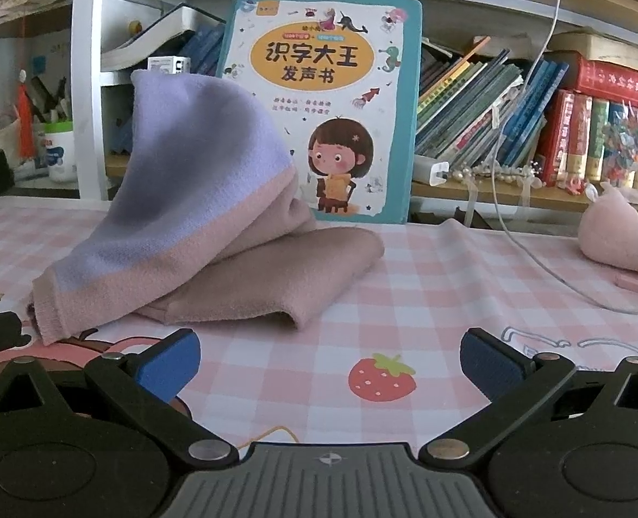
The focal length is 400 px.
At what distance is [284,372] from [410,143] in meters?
0.30

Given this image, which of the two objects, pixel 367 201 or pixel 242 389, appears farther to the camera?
pixel 367 201

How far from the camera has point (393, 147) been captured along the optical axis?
1.409 feet

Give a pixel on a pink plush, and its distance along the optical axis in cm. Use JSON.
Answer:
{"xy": [619, 238], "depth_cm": 34.2}

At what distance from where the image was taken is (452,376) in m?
0.22

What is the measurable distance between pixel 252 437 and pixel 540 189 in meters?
0.47

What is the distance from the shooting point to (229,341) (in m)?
0.25

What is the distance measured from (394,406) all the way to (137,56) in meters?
0.51

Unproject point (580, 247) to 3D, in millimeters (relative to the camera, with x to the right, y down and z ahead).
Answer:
(295, -9, 392)

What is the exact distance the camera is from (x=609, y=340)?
244mm

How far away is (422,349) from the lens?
24.5 cm

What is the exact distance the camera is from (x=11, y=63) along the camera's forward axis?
0.64 m

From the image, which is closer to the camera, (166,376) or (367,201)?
(166,376)

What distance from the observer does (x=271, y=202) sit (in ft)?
0.93

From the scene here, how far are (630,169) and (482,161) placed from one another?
239mm

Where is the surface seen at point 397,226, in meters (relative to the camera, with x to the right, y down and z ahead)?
(0.083, -0.034, 0.424)

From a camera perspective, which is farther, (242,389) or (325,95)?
(325,95)

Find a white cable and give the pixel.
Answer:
[562,280]

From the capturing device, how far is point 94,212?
1.471 ft
